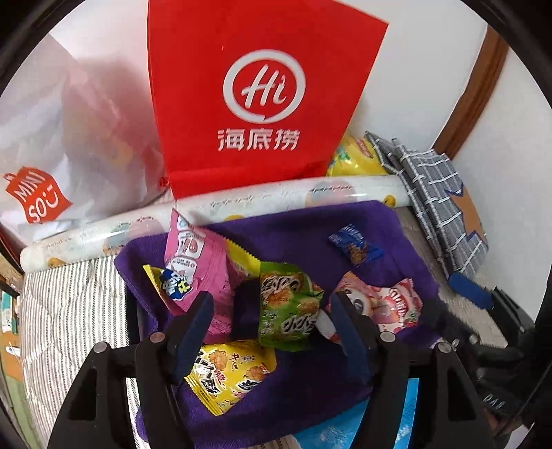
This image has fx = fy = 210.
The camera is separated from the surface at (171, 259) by 151 mm.
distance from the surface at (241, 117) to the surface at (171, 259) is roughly 158 mm
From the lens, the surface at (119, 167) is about 185 mm away.
